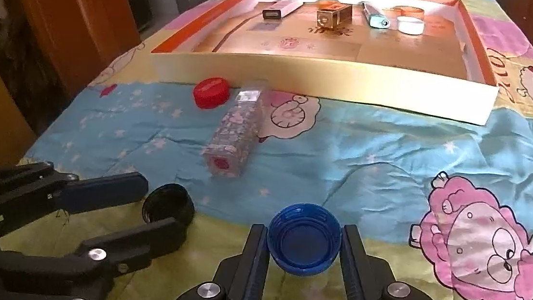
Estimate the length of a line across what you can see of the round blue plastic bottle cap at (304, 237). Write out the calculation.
Actual span ≈ 2.9 cm
Endpoints: (304, 203), (304, 275)
Apparent span = 275 - 203 = 72 px
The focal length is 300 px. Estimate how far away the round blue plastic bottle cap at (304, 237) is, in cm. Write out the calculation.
Depth = focal length · actual span / apparent span = 300 · 2.9 / 72 = 12.1 cm
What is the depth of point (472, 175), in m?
0.159
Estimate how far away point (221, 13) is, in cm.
33.8
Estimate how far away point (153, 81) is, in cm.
26.8
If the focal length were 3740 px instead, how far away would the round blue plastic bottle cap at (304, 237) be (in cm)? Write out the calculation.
Depth = focal length · actual span / apparent span = 3740 · 2.9 / 72 = 150.6 cm
